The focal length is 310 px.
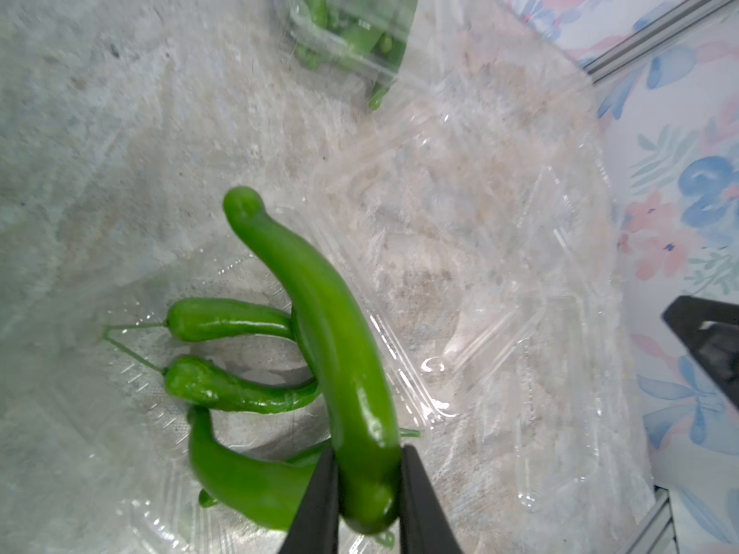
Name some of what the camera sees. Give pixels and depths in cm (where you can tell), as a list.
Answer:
- glossy pepper (316, 306)
- dozen peppers (340, 360): 7.8 cm

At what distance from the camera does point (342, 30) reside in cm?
18.8

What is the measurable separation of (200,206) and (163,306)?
1.79 inches

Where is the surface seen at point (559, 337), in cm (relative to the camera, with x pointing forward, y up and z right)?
(29.0, -5.4, 17.9)

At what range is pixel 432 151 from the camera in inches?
8.66

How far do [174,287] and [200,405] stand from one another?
0.163 ft

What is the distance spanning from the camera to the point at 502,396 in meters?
0.236

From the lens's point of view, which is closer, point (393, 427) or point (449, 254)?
point (393, 427)

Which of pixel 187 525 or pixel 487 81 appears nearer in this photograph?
pixel 187 525

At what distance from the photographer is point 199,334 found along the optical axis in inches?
5.11

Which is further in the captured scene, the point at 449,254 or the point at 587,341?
the point at 587,341

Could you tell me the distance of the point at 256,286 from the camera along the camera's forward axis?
0.501ft

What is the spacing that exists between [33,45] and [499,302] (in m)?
0.283

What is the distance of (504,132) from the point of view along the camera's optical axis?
300mm

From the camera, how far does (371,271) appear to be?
0.188m

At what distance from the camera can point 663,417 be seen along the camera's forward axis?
0.409 metres

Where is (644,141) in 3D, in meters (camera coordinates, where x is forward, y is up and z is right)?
(0.441, 0.179, 0.389)

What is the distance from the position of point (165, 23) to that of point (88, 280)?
11.3cm
